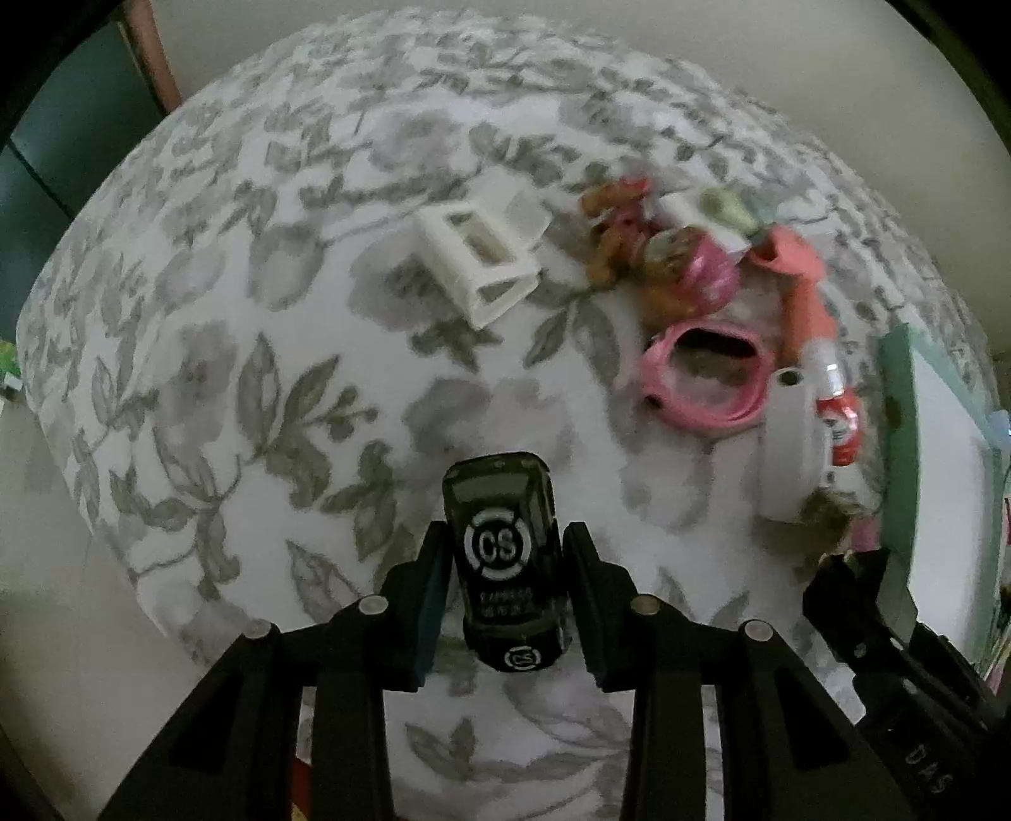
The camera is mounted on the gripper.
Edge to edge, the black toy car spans 2.9cm.
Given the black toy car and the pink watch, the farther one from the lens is the pink watch.
